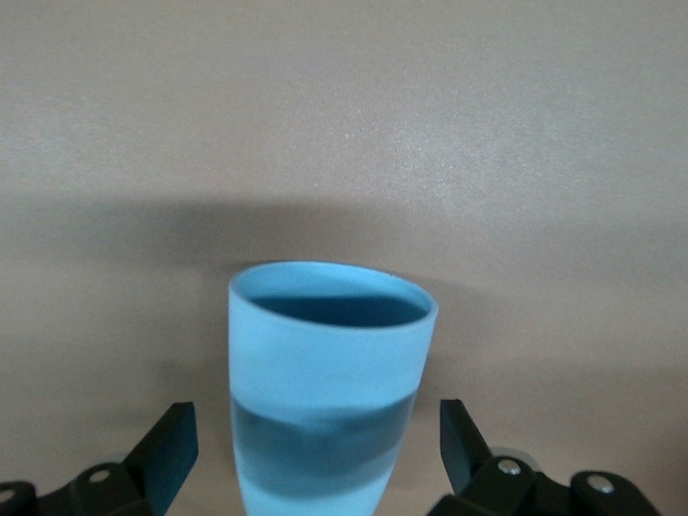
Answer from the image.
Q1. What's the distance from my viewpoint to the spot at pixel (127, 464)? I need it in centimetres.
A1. That's 11.3cm.

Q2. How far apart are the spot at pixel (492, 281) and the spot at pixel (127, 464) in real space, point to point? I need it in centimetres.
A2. approx 15.5cm

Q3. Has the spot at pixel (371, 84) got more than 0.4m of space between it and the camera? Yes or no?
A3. no

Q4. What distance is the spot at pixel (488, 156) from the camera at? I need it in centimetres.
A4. Looks like 18.1cm.

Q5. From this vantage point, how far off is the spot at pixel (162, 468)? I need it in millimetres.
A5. About 123mm from the camera.

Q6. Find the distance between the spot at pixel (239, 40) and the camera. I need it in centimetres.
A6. The spot at pixel (239, 40) sits about 17.3cm away.

